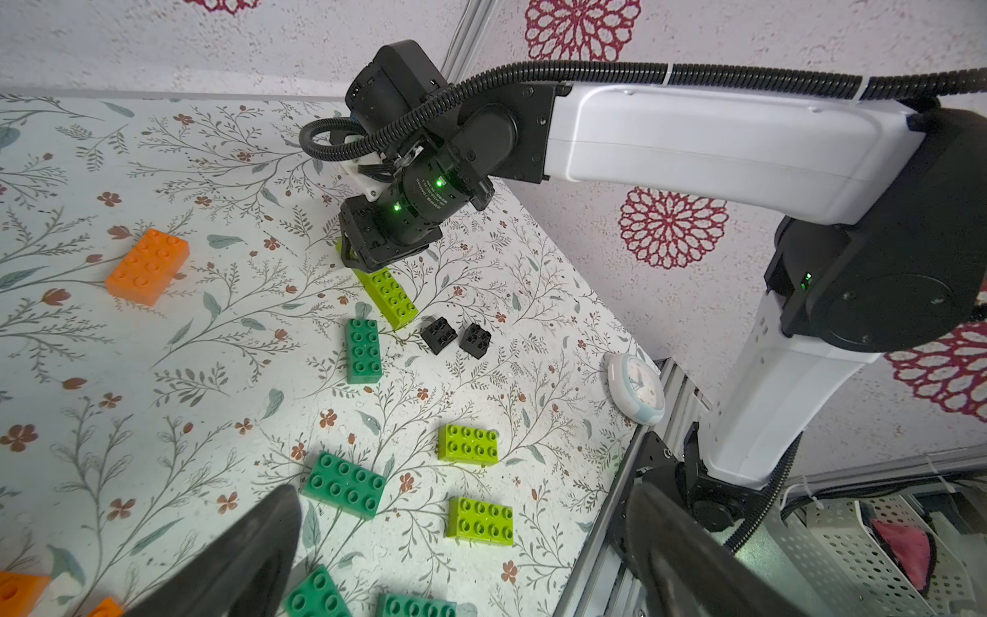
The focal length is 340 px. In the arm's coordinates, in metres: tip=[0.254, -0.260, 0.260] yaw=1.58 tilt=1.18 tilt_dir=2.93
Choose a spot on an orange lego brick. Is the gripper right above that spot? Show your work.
Orange lego brick: pixel (139, 281)
Where the gripper would land: (317, 560)
Gap right in the image: about -0.196 m
Gap up in the image: about 0.180 m
Image right, in the arm's axes = (cos(yaw), sin(yaw)) = (cos(1.58), sin(1.58)) = (-0.009, 1.000)
Image up, in the arm's axes = (-sin(yaw), cos(yaw)) = (-1.000, -0.009)
Move = gap right * image right + gap up * image up = -0.196 * (-0.009, 1.000) + 0.180 * (-1.000, -0.009) = (-0.178, -0.198) m
New position = tip + move = (0.254, -0.260) + (-0.178, -0.198) = (0.076, -0.458) m
Distance to move = sqrt((-0.178)^2 + (-0.198)^2) = 0.266 m
Lined up (within 0.02 m)? 0.266 >= 0.02, so no
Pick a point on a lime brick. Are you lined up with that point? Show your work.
Lime brick: pixel (468, 444)
Where the gripper would land: (317, 560)
Gap right in the image: about 0.123 m
Gap up in the image: about 0.096 m
Image right, in the arm's axes = (cos(yaw), sin(yaw)) = (cos(1.58), sin(1.58)) = (-0.009, 1.000)
Image up, in the arm's axes = (-sin(yaw), cos(yaw)) = (-1.000, -0.009)
Move = gap right * image right + gap up * image up = 0.123 * (-0.009, 1.000) + 0.096 * (-1.000, -0.009) = (-0.097, 0.122) m
New position = tip + move = (0.254, -0.260) + (-0.097, 0.122) = (0.157, -0.138) m
Distance to move = sqrt((-0.097)^2 + 0.122^2) = 0.156 m
Lined up (within 0.02 m)? 0.156 >= 0.02, so no
